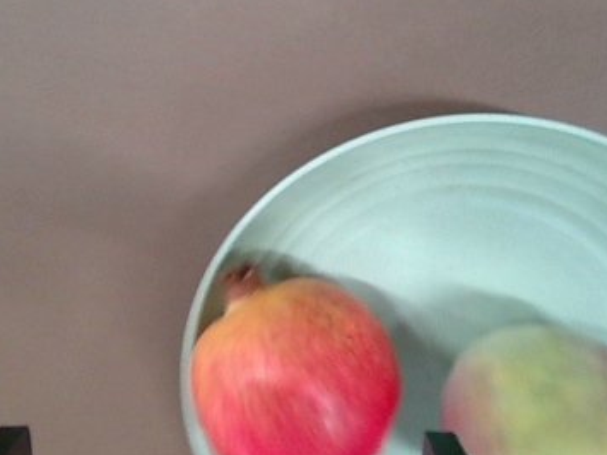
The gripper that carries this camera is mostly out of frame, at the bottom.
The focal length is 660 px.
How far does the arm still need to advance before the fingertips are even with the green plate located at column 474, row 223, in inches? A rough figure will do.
4 in

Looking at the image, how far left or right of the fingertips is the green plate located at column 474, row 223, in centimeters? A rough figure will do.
Right: 9 cm

